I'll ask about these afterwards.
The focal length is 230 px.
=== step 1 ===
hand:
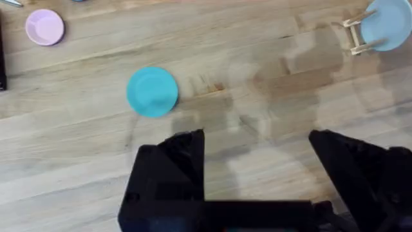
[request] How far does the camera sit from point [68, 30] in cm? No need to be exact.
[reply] 53
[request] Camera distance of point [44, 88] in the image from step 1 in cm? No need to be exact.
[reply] 53
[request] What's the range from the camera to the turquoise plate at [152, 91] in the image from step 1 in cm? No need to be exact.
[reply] 54
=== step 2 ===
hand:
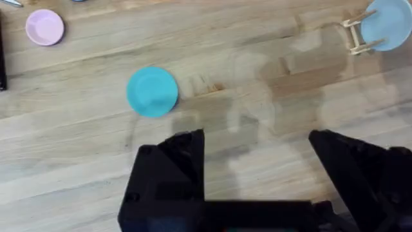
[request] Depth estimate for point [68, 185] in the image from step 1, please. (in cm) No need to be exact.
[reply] 53
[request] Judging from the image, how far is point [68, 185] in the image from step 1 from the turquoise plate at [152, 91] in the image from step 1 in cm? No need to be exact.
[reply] 29
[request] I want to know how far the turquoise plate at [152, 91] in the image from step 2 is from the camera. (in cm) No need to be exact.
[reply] 54
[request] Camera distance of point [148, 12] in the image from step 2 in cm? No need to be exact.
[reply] 54
